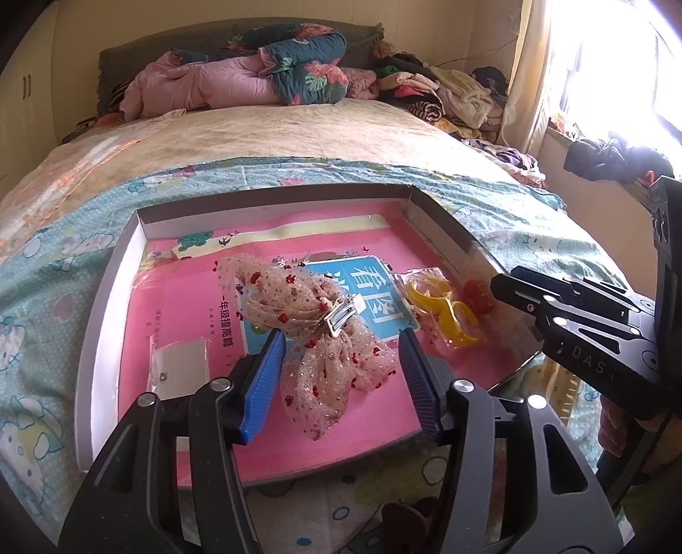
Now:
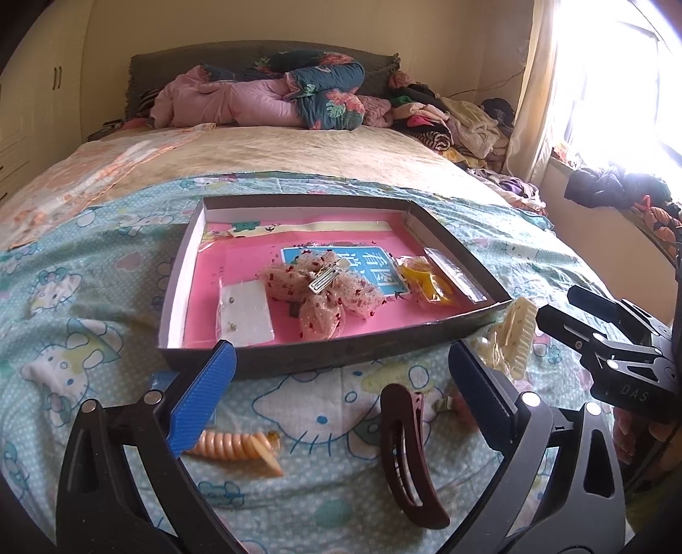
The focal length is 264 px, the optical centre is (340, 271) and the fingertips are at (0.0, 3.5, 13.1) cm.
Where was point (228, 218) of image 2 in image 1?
[173, 231]
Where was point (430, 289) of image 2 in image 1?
[450, 324]
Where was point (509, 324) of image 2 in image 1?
[551, 368]
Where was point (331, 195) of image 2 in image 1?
[307, 185]
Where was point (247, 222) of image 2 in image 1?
[197, 233]
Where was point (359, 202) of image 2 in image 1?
[344, 191]
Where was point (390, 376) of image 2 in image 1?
[396, 479]
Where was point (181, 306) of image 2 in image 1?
[107, 377]
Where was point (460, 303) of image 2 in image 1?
[489, 338]
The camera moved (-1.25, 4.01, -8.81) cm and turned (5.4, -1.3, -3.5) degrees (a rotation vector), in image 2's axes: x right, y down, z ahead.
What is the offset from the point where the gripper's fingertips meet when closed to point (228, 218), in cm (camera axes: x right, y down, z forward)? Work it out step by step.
Match in image 1: (173, 231)
Lens distortion: too large to triangulate
Depth ≈ 31.3 cm
Right of the camera ≈ -14.4 cm
Down from the camera ≈ -6.8 cm
From the fingertips = (right, down, depth) - fingertips = (-14.4, -6.8, 31.3) - (0.0, 3.5, 13.1) = (-14.4, -10.3, 18.2) cm
Between the fingers? no
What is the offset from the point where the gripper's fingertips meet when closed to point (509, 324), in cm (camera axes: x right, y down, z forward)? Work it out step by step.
Match in image 1: (551, 368)
Lens distortion: too large to triangulate
Depth ≈ 20.4 cm
Right of the camera ≈ 15.6 cm
Down from the camera ≈ 4.9 cm
From the fingertips = (right, down, depth) - fingertips = (15.6, 4.9, 20.4) - (0.0, 3.5, 13.1) = (15.6, 1.4, 7.3) cm
Between the fingers? no
